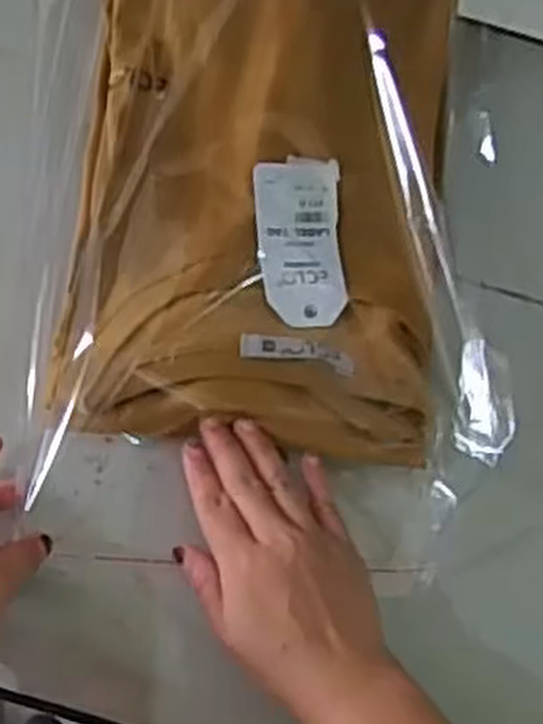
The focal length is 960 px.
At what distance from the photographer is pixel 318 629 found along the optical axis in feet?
1.459

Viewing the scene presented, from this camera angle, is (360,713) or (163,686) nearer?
(360,713)

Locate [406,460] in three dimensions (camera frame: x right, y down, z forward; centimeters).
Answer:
(7.2, 5.4, 52.5)

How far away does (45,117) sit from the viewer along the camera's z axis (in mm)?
560

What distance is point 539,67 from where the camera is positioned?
0.610 m

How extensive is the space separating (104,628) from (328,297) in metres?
0.213

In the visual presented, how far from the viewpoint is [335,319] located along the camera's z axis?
525mm

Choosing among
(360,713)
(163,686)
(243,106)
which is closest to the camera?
(360,713)

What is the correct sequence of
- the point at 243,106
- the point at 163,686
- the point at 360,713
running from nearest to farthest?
the point at 360,713, the point at 163,686, the point at 243,106

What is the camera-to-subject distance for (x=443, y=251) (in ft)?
1.784

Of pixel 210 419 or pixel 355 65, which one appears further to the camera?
pixel 355 65

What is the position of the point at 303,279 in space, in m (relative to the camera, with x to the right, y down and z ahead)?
(0.016, -0.041, 0.531)

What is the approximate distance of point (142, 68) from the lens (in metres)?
0.559

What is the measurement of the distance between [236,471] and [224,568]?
5.6cm

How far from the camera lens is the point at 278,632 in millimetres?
445

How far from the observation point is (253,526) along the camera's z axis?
1.566ft

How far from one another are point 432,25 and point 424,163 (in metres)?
0.080

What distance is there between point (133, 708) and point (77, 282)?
230 mm

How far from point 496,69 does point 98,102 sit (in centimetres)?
22.8

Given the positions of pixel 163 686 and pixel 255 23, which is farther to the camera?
pixel 255 23

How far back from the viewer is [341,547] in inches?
18.70

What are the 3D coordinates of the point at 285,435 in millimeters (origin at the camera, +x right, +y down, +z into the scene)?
(7, 40, 516)

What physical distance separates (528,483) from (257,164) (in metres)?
0.225
